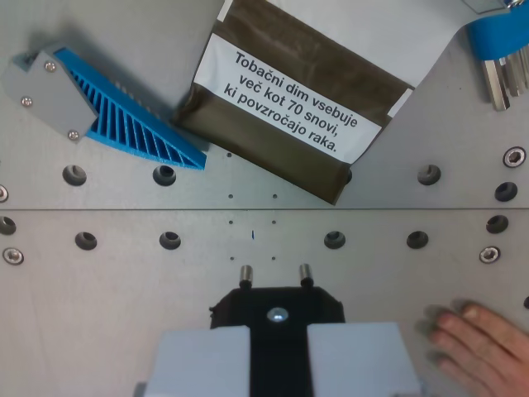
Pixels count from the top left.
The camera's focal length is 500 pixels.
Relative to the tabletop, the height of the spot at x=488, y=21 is 23 mm.
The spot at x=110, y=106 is 33 mm above the tabletop.
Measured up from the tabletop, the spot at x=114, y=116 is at 26 mm.
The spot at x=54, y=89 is 40 mm above the tabletop.
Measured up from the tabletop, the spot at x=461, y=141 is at 0 mm.
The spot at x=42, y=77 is 40 mm above the tabletop.
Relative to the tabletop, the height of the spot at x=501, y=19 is 25 mm.
